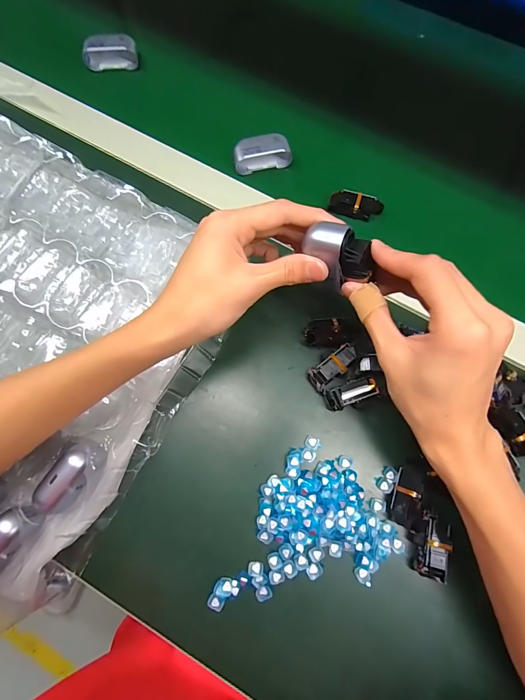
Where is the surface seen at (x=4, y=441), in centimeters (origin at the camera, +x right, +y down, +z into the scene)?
(-17.3, 6.1, 23.3)

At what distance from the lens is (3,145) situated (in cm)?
37.6

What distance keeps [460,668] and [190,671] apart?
21.2cm

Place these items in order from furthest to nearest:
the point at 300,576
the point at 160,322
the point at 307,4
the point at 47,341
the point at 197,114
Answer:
1. the point at 197,114
2. the point at 307,4
3. the point at 47,341
4. the point at 300,576
5. the point at 160,322

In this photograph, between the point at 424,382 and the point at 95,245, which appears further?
the point at 95,245

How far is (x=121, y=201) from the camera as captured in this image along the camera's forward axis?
36.3 centimetres

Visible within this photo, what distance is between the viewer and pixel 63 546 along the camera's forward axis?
282mm

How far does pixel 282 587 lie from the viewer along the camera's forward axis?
28.1 cm

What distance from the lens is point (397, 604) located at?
28.3 centimetres

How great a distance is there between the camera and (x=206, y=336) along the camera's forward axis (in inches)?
9.36

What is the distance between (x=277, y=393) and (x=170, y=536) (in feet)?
0.49

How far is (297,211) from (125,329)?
0.14m

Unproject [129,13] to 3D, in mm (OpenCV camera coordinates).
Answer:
(-283, -714, 738)

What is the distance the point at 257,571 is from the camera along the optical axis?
284 millimetres

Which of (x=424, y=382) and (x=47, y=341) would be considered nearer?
(x=424, y=382)

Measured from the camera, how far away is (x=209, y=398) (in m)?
0.32

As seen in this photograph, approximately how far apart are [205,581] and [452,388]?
24.2 cm

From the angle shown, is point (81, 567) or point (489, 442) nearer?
point (489, 442)

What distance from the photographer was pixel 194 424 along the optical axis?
0.31 meters

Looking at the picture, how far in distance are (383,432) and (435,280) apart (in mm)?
163

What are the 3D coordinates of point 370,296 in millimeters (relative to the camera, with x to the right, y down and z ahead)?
(73, -36, 233)

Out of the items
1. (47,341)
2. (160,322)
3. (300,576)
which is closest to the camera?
(160,322)

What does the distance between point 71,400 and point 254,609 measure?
0.22 meters
